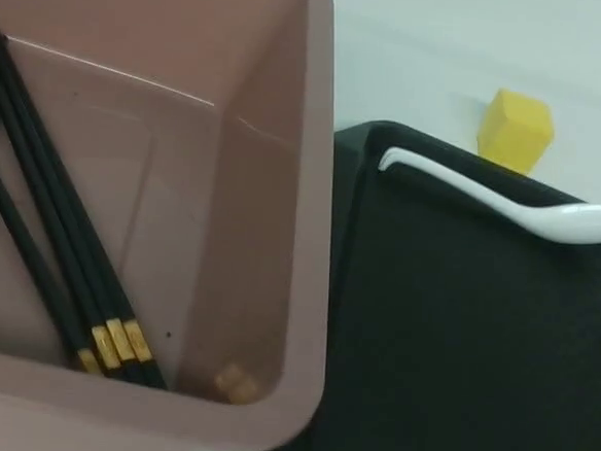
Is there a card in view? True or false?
false
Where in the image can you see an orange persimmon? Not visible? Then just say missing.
missing
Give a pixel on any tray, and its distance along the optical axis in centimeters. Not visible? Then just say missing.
<478, 365>, 45.5 centimeters
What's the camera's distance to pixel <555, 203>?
56.7 centimeters
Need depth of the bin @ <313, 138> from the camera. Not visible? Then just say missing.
38.6 centimeters
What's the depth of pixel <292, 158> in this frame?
38.5 centimeters
